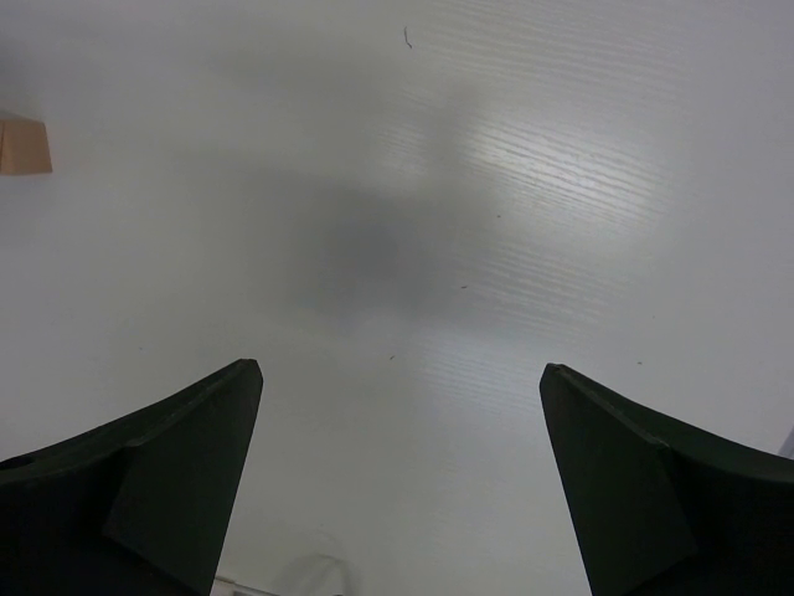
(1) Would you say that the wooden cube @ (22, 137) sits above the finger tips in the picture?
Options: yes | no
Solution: yes
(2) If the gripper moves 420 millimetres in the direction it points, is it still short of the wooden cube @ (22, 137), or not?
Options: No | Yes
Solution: No
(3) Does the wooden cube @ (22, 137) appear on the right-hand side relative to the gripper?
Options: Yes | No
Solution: No
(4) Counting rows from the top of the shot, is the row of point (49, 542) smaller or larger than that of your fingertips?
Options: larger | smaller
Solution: larger
